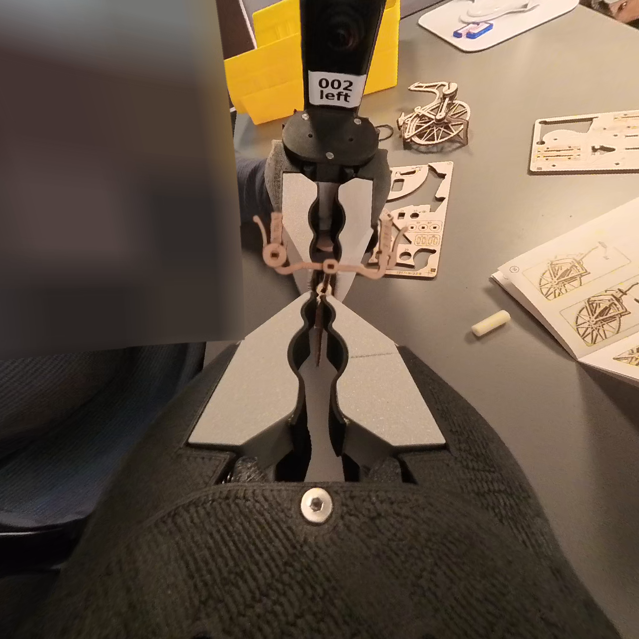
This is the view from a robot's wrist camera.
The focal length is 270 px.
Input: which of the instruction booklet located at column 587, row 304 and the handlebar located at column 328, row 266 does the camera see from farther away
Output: The instruction booklet
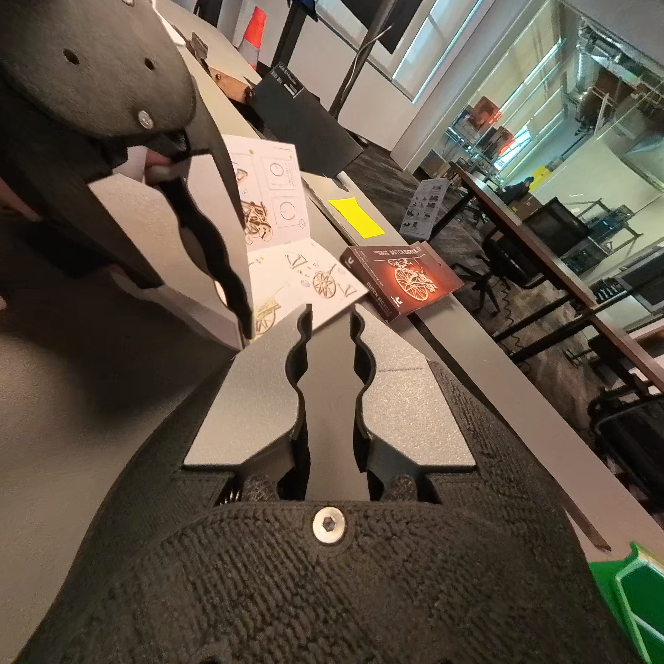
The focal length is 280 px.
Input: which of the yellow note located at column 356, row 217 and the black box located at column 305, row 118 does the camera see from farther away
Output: The black box
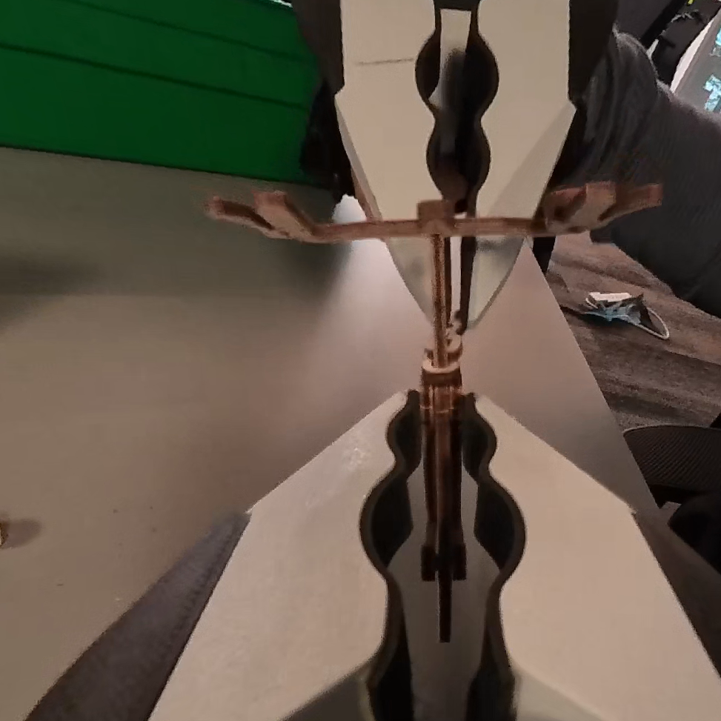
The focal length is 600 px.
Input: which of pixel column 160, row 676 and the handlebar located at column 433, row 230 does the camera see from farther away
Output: The handlebar located at column 433, row 230
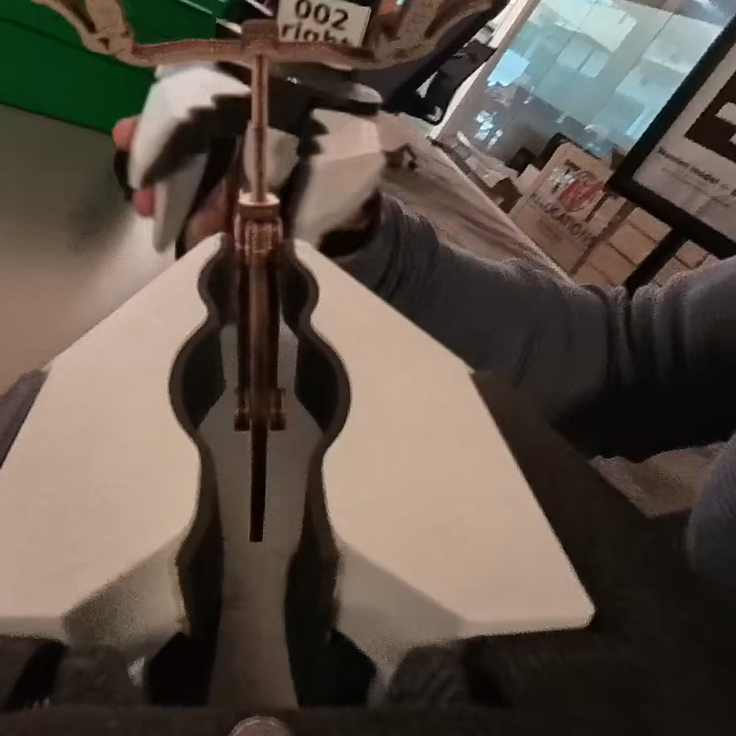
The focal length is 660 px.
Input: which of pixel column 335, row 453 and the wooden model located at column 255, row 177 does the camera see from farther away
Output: The wooden model located at column 255, row 177
